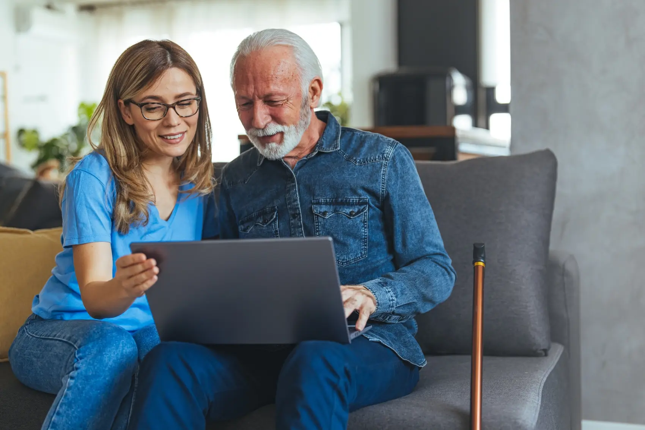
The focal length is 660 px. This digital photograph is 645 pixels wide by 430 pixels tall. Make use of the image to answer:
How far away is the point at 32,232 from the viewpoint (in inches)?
73.5

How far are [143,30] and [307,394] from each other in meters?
7.45

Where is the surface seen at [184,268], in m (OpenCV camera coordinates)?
(-0.22, 0.09, 1.07)

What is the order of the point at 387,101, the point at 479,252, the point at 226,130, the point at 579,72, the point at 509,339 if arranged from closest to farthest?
the point at 479,252
the point at 509,339
the point at 579,72
the point at 387,101
the point at 226,130

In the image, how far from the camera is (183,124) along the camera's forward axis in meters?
1.47

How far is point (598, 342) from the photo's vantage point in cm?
191

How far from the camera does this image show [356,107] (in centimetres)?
568

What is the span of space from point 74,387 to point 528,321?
101 cm

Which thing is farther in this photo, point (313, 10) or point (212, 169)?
point (313, 10)

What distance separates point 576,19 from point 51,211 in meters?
1.71

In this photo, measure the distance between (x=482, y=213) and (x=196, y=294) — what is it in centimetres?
82

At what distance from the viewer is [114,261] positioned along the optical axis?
144cm

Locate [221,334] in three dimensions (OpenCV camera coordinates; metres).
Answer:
(-0.18, 0.22, 1.21)

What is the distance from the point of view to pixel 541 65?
1938 mm

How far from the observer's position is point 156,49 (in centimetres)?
146

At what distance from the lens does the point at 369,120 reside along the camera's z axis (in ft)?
18.5

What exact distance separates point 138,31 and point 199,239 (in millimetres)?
6879

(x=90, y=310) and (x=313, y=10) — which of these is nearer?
(x=90, y=310)

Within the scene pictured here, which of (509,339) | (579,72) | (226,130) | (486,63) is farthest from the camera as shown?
(226,130)

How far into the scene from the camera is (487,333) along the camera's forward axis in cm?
159

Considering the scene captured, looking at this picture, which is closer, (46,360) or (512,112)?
(46,360)

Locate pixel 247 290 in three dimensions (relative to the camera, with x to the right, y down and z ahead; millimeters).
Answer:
(-121, 123, 1075)

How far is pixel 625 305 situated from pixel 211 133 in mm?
1247
